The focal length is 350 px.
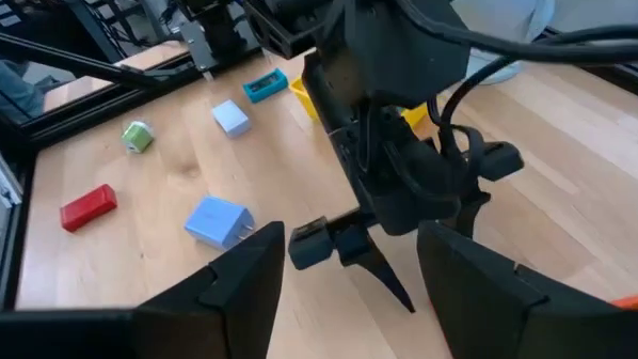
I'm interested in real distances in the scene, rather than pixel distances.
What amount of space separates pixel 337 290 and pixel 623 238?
0.249m

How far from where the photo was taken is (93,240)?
413 millimetres

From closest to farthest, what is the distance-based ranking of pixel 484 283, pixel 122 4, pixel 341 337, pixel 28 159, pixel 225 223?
pixel 484 283, pixel 341 337, pixel 225 223, pixel 28 159, pixel 122 4

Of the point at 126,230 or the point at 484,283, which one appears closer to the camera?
the point at 484,283

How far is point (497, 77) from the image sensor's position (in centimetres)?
43.2

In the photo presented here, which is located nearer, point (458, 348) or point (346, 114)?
point (458, 348)

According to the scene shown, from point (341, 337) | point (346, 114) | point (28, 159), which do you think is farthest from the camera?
point (28, 159)

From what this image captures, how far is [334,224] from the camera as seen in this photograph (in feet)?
0.836

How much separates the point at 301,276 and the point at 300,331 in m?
0.050

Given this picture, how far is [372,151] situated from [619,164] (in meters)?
0.287

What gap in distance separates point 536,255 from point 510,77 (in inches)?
9.73

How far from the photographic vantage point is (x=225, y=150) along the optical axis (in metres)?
0.464

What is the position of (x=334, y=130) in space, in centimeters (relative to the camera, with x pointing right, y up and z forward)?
(1.1, 3.5, 24.6)

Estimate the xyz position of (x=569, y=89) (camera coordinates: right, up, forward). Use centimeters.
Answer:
(29.9, 10.8, 40.5)

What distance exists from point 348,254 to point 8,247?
44.8cm

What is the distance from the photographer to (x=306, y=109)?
44.7 centimetres

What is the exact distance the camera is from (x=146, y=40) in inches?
96.21

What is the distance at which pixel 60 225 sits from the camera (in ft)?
1.448

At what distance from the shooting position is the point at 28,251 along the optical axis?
426mm

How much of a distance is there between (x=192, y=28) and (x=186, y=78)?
13.6 centimetres

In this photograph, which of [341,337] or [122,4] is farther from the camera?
[122,4]

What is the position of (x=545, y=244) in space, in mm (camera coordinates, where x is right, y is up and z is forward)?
(200, -57, 301)

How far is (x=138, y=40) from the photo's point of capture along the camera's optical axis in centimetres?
247.1
